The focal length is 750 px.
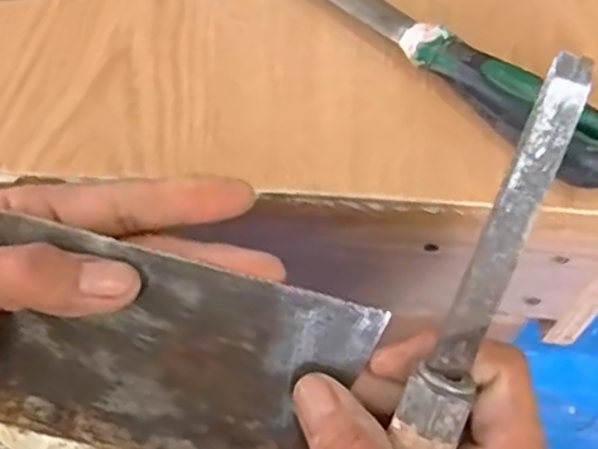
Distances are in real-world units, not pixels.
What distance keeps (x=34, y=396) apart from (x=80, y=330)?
0.110ft

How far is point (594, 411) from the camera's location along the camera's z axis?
3.022 ft

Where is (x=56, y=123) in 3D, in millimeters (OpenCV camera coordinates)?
(-112, -47, 345)

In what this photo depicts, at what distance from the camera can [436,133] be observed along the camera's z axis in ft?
1.155

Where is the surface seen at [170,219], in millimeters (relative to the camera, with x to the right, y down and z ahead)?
(-49, -2, 288)

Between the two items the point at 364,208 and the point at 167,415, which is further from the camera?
the point at 364,208

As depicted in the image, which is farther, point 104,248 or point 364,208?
point 364,208

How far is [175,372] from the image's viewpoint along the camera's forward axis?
289 millimetres

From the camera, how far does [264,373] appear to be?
0.285 metres

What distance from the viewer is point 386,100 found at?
0.363m

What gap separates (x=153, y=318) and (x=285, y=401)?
5.9 cm

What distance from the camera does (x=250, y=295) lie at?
278 mm

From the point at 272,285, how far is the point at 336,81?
132 mm

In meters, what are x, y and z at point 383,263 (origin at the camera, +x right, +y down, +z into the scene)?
(0.042, 0.019, 0.373)

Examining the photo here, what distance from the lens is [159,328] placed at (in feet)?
0.934

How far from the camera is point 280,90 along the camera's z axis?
1.184ft

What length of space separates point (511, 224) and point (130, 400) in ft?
0.523

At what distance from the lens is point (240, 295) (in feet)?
0.911

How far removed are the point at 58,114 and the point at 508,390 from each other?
23.0cm

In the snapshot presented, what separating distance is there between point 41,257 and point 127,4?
0.575 feet

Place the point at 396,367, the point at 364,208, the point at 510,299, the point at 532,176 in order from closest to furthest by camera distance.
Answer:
1. the point at 532,176
2. the point at 396,367
3. the point at 364,208
4. the point at 510,299

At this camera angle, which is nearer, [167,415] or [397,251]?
[167,415]

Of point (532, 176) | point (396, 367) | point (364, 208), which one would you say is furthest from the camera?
point (364, 208)
